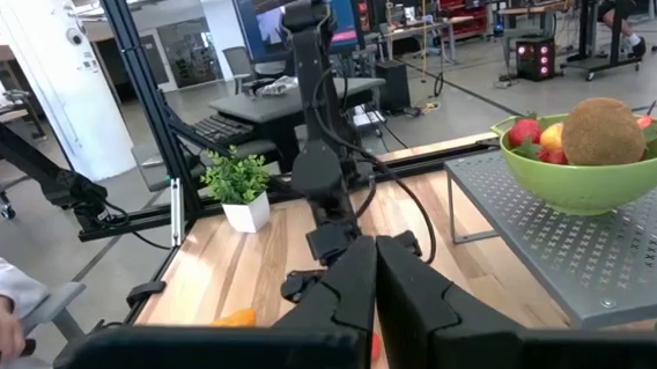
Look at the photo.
point (184, 65) camera distance: 4632 mm
point (342, 273) depth estimate: 79 mm
direct distance point (401, 226)–point (355, 316): 632 mm
point (135, 67) z-depth: 752 mm
point (577, 81) camera distance: 4221 mm
distance from camera to point (355, 316): 61 mm
closest between point (401, 226) and point (377, 243): Point (377, 243)
